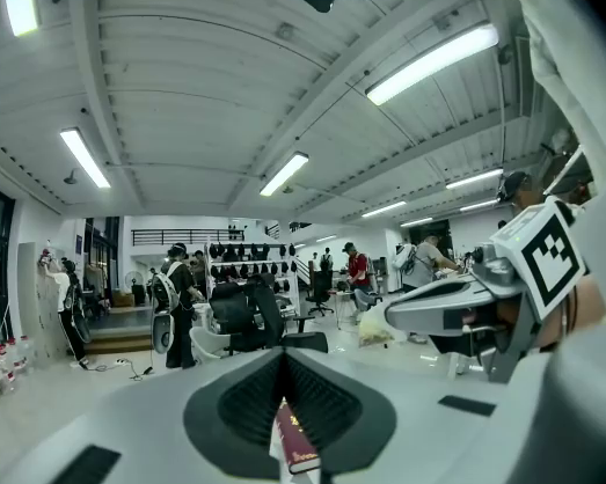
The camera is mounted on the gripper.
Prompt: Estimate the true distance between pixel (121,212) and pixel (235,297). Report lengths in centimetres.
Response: 313 cm

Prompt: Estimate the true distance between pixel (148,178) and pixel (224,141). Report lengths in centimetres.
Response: 151 cm

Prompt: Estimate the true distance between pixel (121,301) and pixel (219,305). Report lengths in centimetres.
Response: 572 cm

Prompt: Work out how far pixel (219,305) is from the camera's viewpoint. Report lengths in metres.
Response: 1.92 m

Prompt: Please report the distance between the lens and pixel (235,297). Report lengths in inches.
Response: 85 in

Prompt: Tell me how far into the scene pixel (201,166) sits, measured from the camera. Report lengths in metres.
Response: 2.30 m

